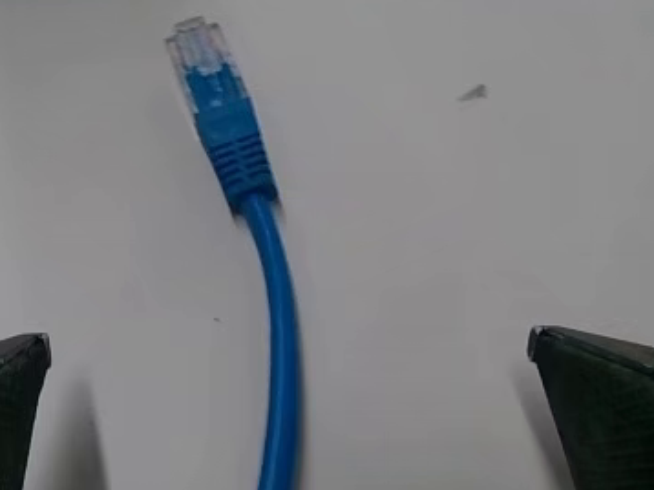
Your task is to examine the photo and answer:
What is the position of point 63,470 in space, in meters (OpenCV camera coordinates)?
(-0.041, 0.035, 0.107)

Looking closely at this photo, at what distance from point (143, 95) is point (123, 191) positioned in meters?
0.024

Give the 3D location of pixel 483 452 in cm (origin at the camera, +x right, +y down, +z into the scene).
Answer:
(2.3, 3.1, 11.1)

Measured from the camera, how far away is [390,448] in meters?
0.111

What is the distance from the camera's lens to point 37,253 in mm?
129

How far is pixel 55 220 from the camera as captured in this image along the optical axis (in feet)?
0.438

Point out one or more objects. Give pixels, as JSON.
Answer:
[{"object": "blue ethernet cable", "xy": [284, 403]}]

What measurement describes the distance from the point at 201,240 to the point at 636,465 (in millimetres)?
79

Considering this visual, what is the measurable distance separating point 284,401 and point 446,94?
75mm

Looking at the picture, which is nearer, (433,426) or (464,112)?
(433,426)

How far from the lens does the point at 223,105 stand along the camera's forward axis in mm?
135

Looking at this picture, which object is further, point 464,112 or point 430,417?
point 464,112

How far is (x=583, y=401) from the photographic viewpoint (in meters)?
0.093

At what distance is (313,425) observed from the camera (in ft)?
0.368

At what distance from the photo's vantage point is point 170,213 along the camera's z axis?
135 millimetres

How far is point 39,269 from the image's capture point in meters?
0.127
